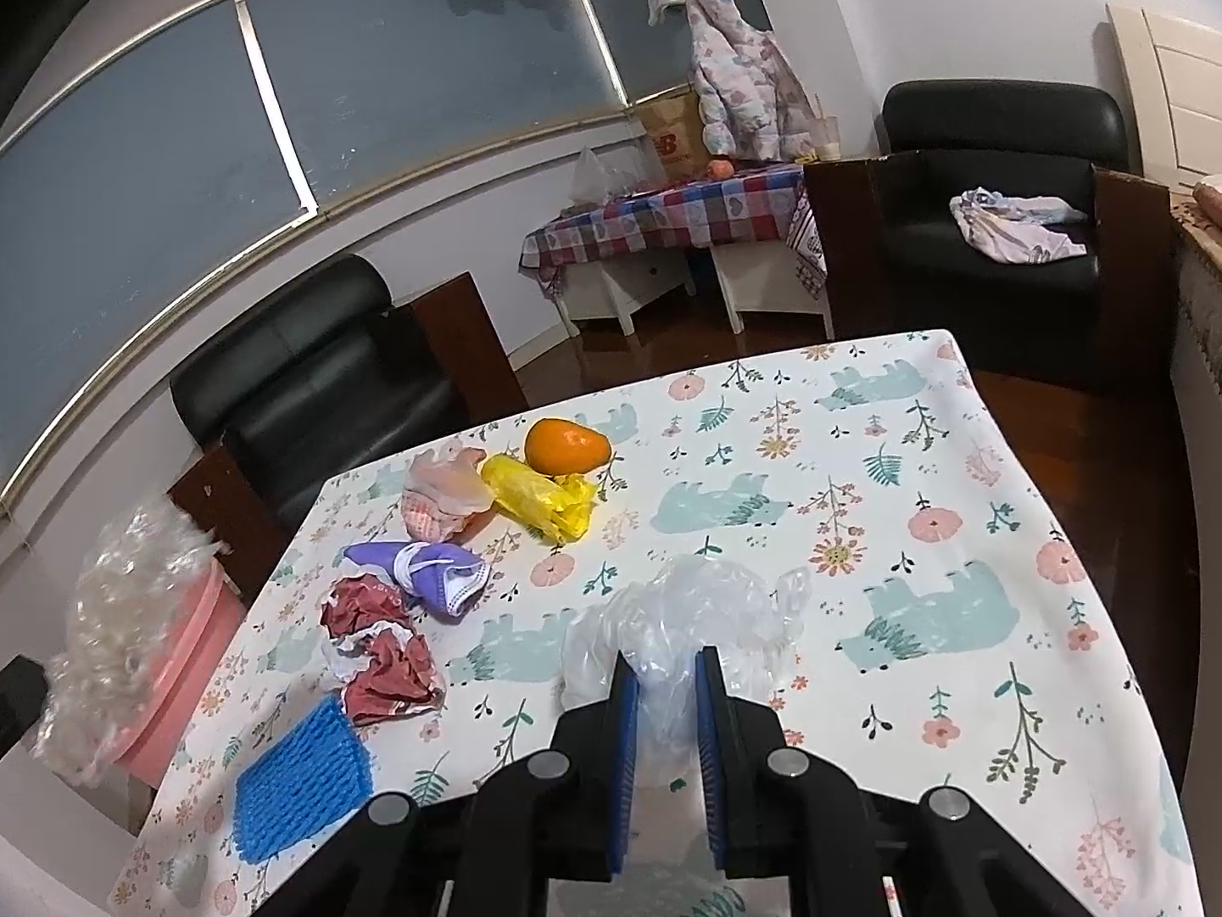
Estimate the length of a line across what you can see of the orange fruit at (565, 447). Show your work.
Real size ≈ 5.1 cm
Edges: (525, 447), (611, 447)
Size in pixels = 611 - 525 = 86 px
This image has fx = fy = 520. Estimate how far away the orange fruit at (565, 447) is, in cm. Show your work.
Depth = focal length × real size / size in pixels = 520 × 5.1 / 86 = 30.8 cm
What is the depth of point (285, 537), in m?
0.948
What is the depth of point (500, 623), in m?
0.226
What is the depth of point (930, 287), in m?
1.009
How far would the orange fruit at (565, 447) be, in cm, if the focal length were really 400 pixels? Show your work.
Depth = focal length × real size / size in pixels = 400 × 5.1 / 86 = 23.7 cm
